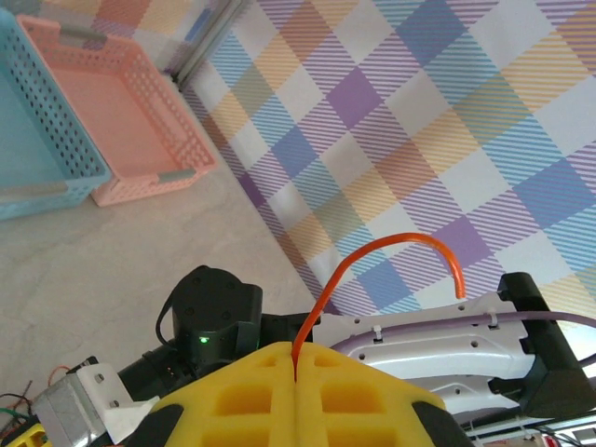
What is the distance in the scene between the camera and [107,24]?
67.2cm

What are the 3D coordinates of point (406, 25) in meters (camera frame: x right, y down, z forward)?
(0.205, -0.358, 0.652)

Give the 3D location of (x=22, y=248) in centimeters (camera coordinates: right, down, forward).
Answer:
(-32.7, 2.8, 43.8)

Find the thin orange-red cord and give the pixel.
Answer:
(371, 247)

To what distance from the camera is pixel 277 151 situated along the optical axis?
841 mm

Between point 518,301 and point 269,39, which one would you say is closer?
point 518,301

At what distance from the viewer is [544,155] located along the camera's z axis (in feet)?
1.954

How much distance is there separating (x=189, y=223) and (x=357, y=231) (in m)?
0.351

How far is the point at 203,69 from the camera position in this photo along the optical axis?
0.888 metres

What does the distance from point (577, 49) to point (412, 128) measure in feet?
0.860

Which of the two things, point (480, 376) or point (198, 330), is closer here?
point (198, 330)

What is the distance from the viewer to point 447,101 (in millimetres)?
648

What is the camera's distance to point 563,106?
569 millimetres

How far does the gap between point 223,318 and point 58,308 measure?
0.924 ft

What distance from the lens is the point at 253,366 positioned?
0.253 ft

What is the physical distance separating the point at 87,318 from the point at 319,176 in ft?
1.714

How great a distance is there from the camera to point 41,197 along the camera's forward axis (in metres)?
0.412

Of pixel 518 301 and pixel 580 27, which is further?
pixel 580 27
